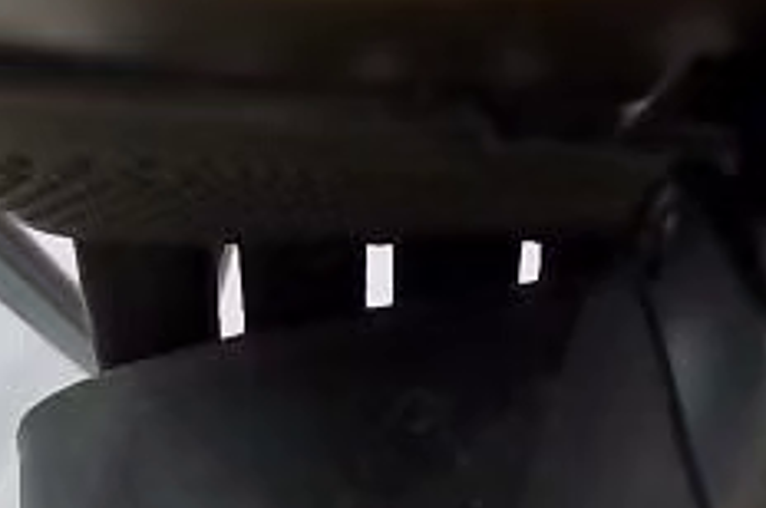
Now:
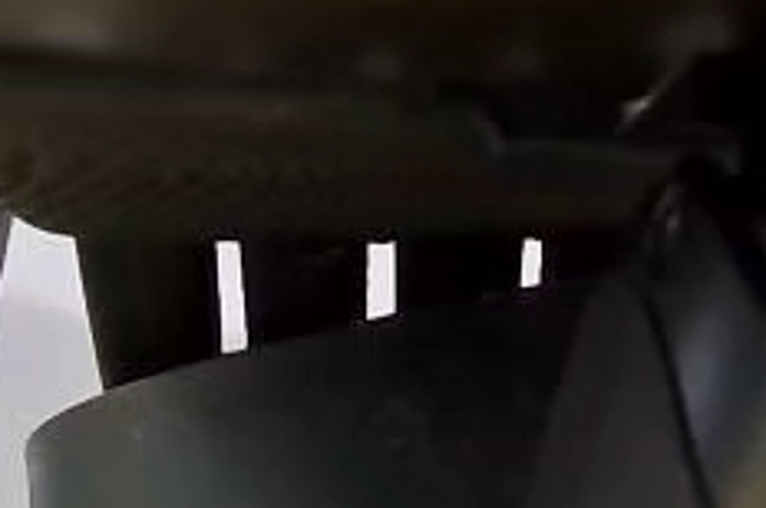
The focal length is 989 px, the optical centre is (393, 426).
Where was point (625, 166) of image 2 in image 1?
on the gripper
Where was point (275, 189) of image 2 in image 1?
on the gripper
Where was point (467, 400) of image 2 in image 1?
on the gripper
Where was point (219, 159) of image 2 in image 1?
on the gripper
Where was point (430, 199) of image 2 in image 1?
on the gripper
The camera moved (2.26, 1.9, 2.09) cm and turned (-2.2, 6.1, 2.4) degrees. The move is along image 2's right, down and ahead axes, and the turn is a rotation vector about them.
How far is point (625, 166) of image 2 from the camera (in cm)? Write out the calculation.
Match in image 1: it moves with the camera, so can't triangulate
Estimated depth ≈ 6.3 cm
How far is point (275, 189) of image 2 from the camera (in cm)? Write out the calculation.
Match in image 1: it moves with the camera, so can't triangulate
Estimated depth ≈ 7.0 cm
